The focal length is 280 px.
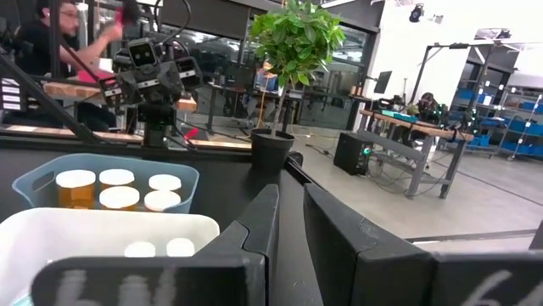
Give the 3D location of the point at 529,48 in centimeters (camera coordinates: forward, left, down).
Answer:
(513.3, -487.9, -189.5)

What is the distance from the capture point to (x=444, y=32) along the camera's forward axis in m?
4.669

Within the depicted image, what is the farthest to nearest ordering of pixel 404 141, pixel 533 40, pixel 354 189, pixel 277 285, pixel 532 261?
pixel 533 40 > pixel 404 141 > pixel 354 189 > pixel 277 285 > pixel 532 261

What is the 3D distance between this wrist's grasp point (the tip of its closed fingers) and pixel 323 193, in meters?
0.017

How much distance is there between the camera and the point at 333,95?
16.633 ft

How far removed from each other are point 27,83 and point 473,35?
5.809 metres

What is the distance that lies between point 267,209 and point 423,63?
14.012 ft

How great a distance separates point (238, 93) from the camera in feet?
13.885

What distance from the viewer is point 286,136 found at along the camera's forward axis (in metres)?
0.762

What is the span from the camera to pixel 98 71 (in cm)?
168.9

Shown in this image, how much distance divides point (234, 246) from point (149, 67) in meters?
0.545

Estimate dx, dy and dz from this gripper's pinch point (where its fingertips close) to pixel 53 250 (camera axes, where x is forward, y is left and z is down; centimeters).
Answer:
(16.4, 22.8, 8.3)

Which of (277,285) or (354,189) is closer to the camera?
(277,285)

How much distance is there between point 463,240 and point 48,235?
285.0 centimetres

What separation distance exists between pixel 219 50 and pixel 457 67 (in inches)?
141.11

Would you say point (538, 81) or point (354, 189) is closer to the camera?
point (354, 189)

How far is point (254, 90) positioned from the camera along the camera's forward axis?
406.2cm

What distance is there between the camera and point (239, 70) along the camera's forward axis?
13.041 ft

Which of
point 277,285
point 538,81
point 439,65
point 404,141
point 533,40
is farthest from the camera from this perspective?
point 538,81

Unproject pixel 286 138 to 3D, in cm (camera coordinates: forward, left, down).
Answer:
(75.8, -4.4, -3.0)

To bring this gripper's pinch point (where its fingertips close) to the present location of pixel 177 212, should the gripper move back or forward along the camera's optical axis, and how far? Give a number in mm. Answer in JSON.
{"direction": "forward", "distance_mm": 233}

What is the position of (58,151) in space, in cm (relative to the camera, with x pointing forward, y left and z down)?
(61.5, 47.9, 0.5)

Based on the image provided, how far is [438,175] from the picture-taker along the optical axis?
11.174 feet

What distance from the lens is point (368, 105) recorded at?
398.9 centimetres

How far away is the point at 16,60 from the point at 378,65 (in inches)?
202.24

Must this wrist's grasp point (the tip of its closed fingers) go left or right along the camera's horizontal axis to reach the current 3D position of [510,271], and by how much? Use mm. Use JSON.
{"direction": "right", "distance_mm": 19}

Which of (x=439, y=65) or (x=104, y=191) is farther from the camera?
(x=439, y=65)
